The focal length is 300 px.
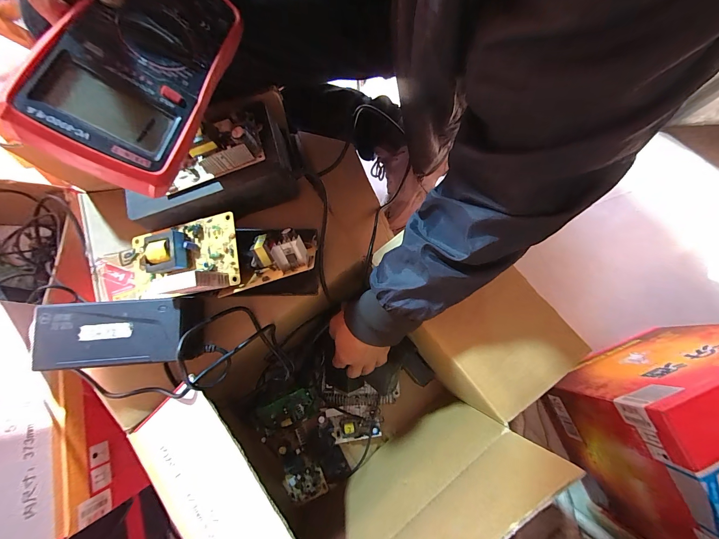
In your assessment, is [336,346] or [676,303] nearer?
[336,346]

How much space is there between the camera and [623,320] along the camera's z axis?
66.5 centimetres

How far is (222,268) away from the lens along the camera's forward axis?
1.135ft

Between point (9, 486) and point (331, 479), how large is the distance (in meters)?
0.455

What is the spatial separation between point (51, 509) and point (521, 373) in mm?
565

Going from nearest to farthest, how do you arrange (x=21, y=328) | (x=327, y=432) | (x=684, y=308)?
(x=21, y=328) → (x=327, y=432) → (x=684, y=308)

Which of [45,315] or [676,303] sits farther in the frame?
[676,303]

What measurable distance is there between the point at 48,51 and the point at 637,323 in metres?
0.974

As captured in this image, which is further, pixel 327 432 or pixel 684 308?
pixel 684 308

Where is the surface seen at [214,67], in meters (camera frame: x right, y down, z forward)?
(-0.116, -0.162, 0.242)

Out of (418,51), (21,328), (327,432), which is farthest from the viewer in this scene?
(327,432)

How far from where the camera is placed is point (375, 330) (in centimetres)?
38.6

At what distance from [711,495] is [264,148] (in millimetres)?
661

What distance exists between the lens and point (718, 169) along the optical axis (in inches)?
31.72

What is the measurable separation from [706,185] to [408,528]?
3.730 ft

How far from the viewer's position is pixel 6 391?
331mm

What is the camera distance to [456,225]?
11.43 inches

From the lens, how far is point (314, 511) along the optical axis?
571 millimetres

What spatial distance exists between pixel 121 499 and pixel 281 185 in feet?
1.599

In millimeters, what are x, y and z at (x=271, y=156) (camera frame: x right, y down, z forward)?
(-101, -130, 346)

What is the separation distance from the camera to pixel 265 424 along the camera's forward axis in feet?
1.944

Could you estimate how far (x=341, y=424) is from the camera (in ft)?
2.013

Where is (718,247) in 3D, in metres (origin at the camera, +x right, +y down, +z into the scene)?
(0.913, -0.056, 0.768)
